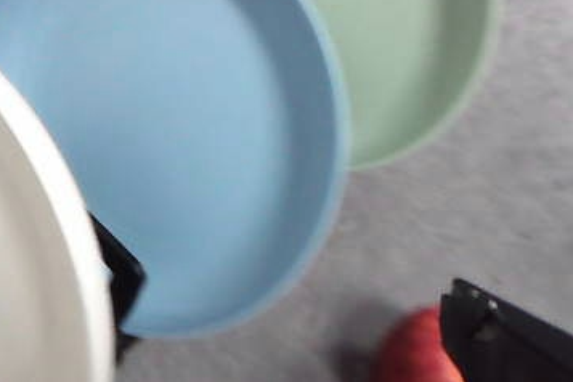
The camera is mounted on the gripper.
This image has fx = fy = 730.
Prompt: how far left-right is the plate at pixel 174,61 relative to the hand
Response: 0.013 meters left

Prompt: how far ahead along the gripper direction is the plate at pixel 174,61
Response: Around 0.231 meters

